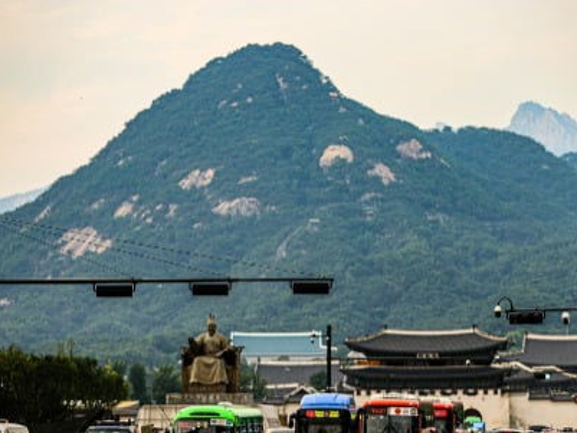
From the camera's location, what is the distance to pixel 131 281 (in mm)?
55518

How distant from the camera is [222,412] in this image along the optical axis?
60.5 m

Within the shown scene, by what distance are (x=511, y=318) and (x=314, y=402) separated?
33.4 feet

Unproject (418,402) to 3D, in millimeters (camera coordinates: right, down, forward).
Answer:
(4735, 6790, 68509)

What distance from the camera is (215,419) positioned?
60060 millimetres

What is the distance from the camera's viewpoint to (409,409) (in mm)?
66209

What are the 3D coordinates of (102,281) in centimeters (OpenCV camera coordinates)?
(-563, 197, 5714)

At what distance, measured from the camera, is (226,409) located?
202 ft

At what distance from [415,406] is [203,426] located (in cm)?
1009

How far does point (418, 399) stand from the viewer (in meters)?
70.8

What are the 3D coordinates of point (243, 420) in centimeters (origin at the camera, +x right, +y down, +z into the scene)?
(-151, 690, 6338)

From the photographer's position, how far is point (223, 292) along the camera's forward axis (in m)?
60.2

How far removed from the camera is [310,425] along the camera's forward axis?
218 feet

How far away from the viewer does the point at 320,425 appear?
66046 mm
